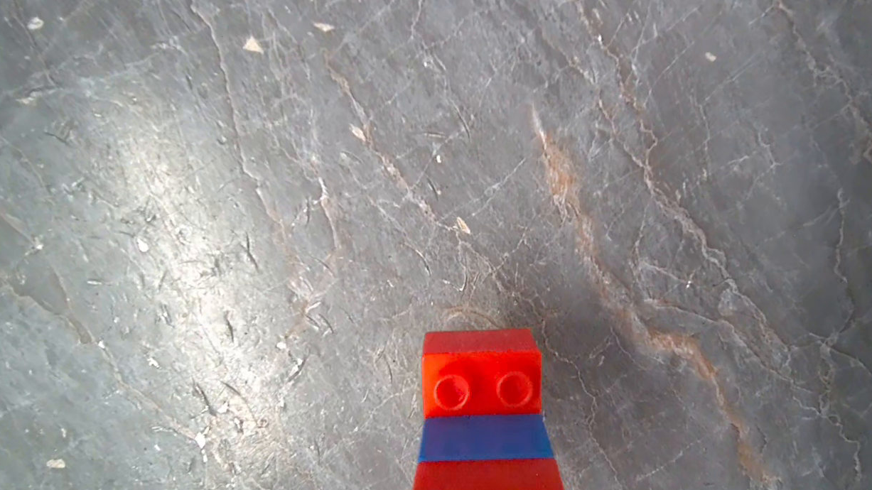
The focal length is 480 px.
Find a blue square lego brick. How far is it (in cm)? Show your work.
Position in the image: (455, 438)
Opposite edges: (421, 439), (548, 435)
Size in the image = sqrt((548 - 421)^2 + (439 - 435)^2) = 127 px
Actual size: about 3.0 cm
Distance = focal length * actual size / size in the image = 480 * 3.0 / 127 = 11.3 cm
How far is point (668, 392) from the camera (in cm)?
19.3
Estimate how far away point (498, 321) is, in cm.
18.3
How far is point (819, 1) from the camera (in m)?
0.167
